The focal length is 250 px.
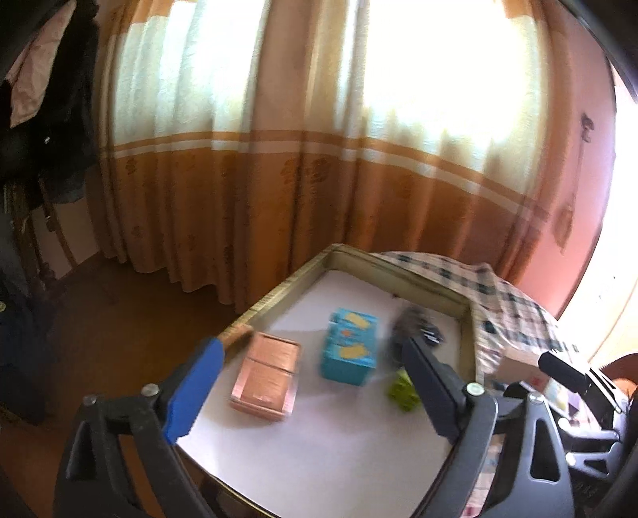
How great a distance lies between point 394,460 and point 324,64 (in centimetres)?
81.2

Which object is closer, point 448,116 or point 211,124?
point 448,116

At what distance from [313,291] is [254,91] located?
55.7 cm

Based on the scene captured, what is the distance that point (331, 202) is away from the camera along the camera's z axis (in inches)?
27.58

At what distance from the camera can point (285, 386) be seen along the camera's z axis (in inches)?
6.57

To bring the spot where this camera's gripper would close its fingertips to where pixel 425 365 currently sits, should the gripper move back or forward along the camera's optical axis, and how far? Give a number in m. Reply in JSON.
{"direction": "back", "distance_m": 0.046}

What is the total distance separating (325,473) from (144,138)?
1.195 m

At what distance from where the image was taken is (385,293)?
31.2 cm

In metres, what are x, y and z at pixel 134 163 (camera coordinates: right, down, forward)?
(-0.815, -0.504, 0.821)

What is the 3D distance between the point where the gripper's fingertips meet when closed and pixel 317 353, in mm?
98

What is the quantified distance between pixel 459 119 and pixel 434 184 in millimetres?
224

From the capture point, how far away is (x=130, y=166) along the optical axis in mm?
828

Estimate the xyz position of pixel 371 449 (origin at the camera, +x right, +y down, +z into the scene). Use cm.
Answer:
(4.5, 13.4, 14.6)

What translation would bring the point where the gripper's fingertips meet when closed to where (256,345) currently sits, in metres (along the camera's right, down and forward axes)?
(-0.046, 0.025, 0.063)

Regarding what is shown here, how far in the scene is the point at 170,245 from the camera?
0.978m

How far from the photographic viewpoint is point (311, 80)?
1.712 ft

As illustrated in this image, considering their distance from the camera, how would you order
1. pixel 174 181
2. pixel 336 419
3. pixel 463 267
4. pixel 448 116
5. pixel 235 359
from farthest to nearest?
pixel 174 181, pixel 448 116, pixel 463 267, pixel 235 359, pixel 336 419

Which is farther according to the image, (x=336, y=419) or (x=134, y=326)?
(x=134, y=326)

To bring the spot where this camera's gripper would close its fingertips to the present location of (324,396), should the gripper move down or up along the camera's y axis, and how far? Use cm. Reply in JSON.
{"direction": "down", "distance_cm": 6.7}

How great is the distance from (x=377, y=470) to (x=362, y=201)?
63.7cm

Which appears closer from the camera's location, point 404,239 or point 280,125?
point 280,125

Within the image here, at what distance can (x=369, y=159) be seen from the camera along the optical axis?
23.41 inches

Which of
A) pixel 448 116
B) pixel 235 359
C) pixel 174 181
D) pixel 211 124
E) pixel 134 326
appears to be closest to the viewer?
pixel 235 359

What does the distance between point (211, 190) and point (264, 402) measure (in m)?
0.803

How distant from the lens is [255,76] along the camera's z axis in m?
0.474

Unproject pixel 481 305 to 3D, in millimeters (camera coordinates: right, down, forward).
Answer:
(286, 54, 337)

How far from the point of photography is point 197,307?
1.047m
